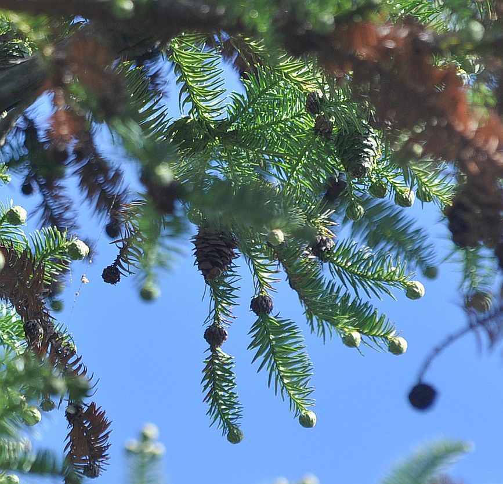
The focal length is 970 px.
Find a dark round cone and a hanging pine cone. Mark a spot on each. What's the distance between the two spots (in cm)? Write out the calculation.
Dark round cone: pixel (213, 252), depth: about 64.5 cm
Hanging pine cone: pixel (358, 152), depth: about 61.5 cm
Offset across the image: about 11.3 cm
Depth offset = 64.5 - 61.5 = 3.0 cm
Straight-line distance = sqrt(offset across the image^2 + depth offset^2) = sqrt(11.3^2 + 3.0^2) = 11.7 cm
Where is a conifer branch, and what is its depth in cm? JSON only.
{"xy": [330, 300], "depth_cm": 62.1}
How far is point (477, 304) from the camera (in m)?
0.45
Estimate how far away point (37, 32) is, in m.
0.48
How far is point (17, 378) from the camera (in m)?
0.41
